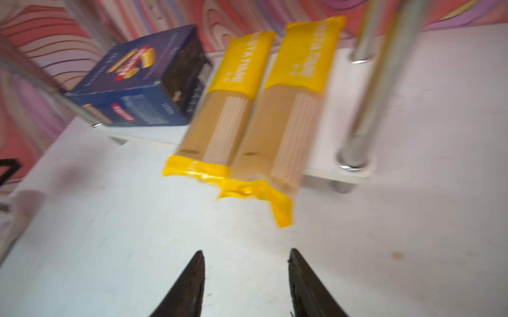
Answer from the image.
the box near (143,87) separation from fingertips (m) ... 0.23
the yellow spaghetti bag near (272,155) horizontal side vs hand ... right
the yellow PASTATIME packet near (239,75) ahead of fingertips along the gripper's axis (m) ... 0.23
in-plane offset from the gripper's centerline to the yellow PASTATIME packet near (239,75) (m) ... left 0.00, up 0.07
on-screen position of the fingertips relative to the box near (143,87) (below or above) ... below
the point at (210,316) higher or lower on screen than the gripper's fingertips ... lower
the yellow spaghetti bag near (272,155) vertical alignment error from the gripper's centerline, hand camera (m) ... up 0.01
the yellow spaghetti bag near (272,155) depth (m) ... 0.18
